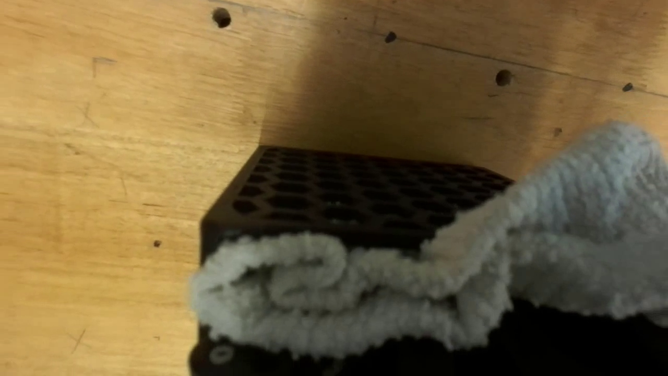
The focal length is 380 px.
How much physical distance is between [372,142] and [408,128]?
2.3 cm

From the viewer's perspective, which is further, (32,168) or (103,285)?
(103,285)

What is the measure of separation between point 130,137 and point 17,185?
0.226ft

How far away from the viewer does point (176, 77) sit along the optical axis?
20.5cm

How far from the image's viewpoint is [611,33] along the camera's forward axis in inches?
8.58

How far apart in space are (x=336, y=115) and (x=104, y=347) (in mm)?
207

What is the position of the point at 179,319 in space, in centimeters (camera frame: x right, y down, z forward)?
(-9.9, 8.2, 24.3)

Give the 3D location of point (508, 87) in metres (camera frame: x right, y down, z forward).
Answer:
(0.100, -0.060, 0.221)

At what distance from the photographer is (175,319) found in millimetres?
243

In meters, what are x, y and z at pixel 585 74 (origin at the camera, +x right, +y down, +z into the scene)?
(0.145, -0.068, 0.223)

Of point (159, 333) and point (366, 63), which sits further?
point (159, 333)

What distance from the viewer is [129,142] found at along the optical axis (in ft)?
0.695

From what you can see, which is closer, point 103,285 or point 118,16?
point 118,16

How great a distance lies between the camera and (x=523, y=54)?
21.7cm

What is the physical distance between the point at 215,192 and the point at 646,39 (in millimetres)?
264

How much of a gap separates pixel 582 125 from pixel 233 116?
0.207 meters

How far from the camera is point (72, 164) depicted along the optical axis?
0.698 feet

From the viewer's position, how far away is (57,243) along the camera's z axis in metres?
0.224

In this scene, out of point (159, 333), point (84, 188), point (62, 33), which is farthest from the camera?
point (159, 333)

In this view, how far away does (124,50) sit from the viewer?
0.655 feet

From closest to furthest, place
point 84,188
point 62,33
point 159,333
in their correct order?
point 62,33 → point 84,188 → point 159,333

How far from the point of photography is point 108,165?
21.4 cm

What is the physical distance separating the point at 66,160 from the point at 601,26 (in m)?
0.309
